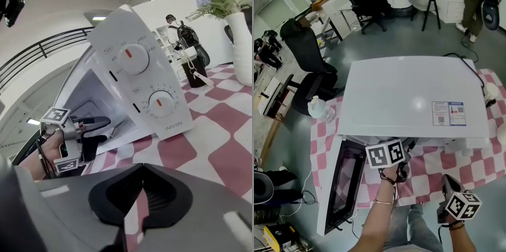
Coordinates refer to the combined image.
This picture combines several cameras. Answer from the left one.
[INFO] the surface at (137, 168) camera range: 3.7 inches
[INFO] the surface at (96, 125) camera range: 9.4 inches
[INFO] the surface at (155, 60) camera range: 3.6 inches
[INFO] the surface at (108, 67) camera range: 4.5 inches
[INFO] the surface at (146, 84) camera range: 4.6 inches
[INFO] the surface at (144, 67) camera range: 3.7 inches
